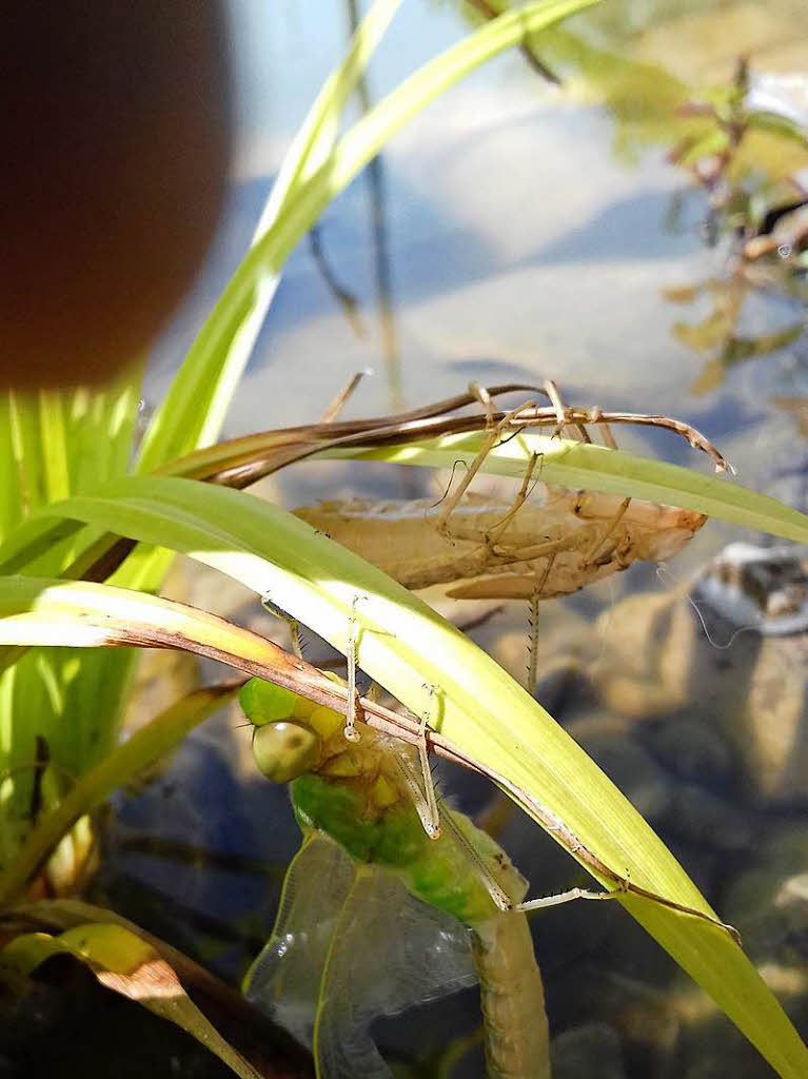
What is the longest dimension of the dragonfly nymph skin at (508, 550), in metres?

~0.043 m.

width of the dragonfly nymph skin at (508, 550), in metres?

~0.010 m.

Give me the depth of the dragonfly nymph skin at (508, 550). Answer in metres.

~0.155 m.

